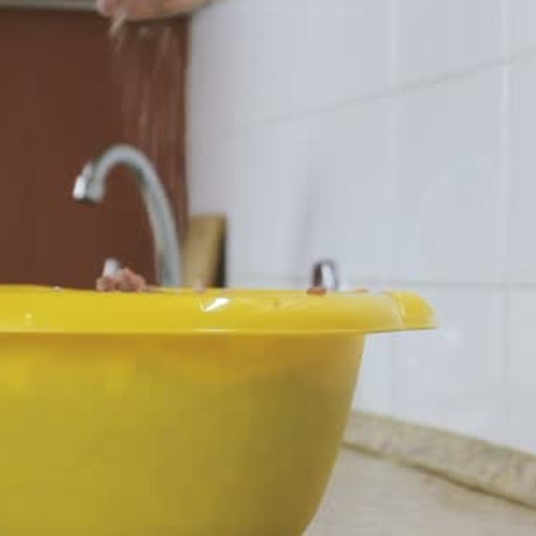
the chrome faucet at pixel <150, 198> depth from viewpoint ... 2071 mm
